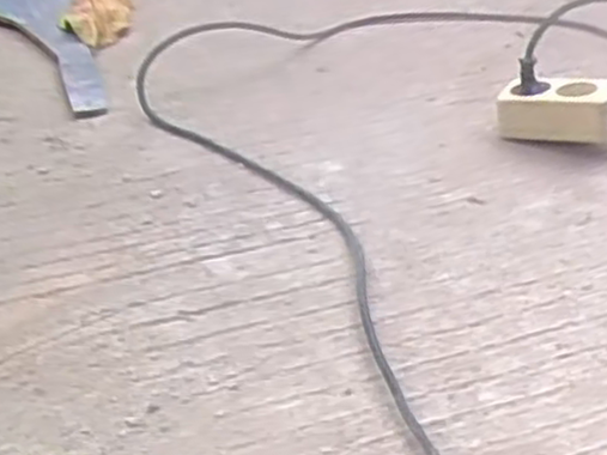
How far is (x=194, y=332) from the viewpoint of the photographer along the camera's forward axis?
63.2cm

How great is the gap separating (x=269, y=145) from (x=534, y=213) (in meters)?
0.249

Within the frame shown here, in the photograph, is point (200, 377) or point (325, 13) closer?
point (200, 377)

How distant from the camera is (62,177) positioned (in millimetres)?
811

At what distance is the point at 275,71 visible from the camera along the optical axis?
3.182ft

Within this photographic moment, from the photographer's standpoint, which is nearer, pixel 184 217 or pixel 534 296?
pixel 534 296

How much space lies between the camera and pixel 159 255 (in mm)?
715

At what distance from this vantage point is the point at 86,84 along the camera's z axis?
0.945 meters

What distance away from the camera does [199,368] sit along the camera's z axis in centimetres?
60.2

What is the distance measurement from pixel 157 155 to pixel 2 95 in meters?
0.217

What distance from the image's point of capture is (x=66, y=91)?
942 mm

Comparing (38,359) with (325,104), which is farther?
(325,104)

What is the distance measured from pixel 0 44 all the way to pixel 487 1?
1.873 ft

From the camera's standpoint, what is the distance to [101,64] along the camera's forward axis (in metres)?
1.009

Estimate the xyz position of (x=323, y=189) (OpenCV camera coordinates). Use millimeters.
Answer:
(17, -32, 775)

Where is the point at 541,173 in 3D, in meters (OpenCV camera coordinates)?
(0.208, -0.048, 0.787)

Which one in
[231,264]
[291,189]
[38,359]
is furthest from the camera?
[291,189]

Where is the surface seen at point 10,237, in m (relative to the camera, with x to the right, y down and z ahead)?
(-0.232, 0.008, 0.745)

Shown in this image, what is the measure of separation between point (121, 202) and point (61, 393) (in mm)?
219

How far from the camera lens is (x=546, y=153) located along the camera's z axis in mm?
818

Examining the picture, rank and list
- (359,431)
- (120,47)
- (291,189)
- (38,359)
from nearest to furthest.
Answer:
(359,431) → (38,359) → (291,189) → (120,47)

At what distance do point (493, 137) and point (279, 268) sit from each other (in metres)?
0.265

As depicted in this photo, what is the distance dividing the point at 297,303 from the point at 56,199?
0.254 meters
